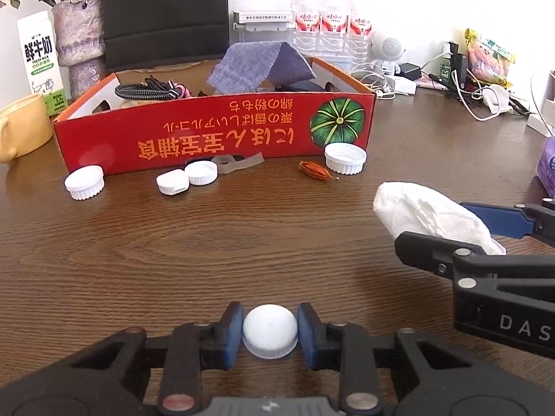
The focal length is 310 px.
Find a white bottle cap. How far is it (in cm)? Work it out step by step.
Position in the image: (171, 183)
Endpoints: (158, 188), (187, 176)
Apparent size = √((187 − 158)² + (188 − 176)²) = 31 px
Physical size ≈ 2.7 cm
Distance = focal length × physical size / apparent size = 310 × 2.7 / 31 = 27.0 cm
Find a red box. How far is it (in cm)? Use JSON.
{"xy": [276, 124], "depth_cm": 28.8}
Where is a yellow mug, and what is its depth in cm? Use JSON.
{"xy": [22, 126], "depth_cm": 33.5}
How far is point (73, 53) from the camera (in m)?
0.46
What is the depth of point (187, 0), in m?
0.45
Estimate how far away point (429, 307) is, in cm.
17.6
